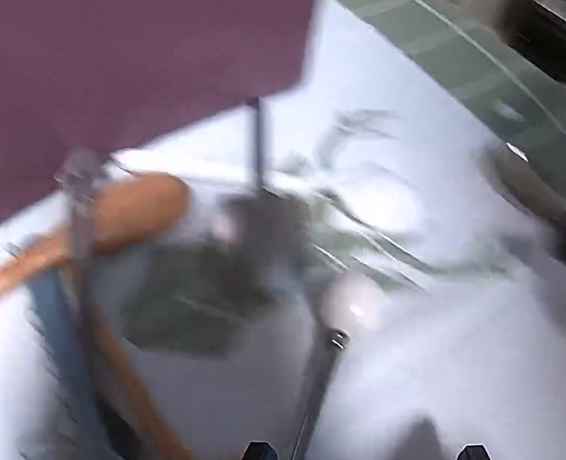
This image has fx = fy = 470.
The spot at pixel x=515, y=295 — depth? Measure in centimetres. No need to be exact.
About 17 centimetres.

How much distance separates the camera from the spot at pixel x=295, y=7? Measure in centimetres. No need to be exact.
About 20 centimetres.

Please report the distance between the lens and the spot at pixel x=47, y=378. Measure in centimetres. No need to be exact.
About 14 centimetres.

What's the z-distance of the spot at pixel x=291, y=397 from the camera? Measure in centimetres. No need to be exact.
About 14 centimetres.

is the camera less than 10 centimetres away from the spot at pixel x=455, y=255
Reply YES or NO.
NO.

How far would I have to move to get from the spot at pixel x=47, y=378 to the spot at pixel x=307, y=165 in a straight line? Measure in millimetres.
About 134 millimetres.

